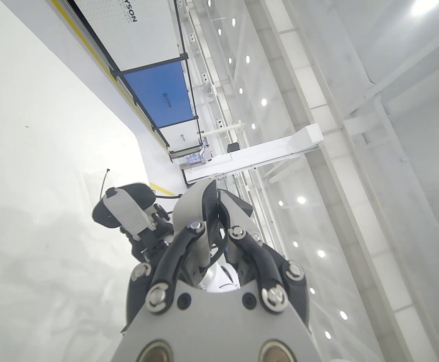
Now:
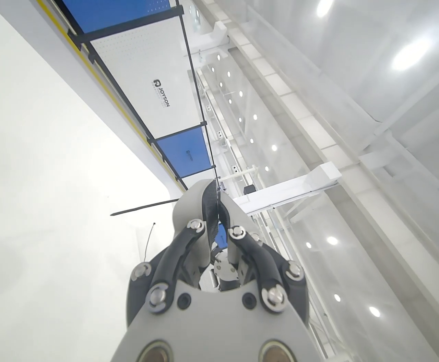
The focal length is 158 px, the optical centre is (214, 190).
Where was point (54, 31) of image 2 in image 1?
out of view
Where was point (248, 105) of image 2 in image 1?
[241, 40]
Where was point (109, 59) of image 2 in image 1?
out of view
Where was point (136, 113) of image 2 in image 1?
[96, 33]
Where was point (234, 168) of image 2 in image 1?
[219, 123]
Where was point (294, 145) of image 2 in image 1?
[284, 100]
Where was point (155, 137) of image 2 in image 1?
[121, 69]
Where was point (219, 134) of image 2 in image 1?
[204, 77]
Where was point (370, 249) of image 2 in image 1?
[332, 209]
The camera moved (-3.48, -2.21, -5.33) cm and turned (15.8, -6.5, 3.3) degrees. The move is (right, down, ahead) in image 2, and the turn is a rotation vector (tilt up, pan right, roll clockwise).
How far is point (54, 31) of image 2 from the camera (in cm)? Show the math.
Same point in image 1: out of view, so can't triangulate
Estimated depth ≈ 102.1 cm
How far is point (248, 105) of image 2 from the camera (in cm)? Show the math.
Same point in image 1: (241, 40)
Lens distortion: small
Without the rotation = (241, 40) rotated by (-15.8, 6.5, -3.3) degrees = (247, 104)
Disparity in x = 247 − 248 = -1 px, too small to triangulate
Estimated depth ≈ 471.5 cm
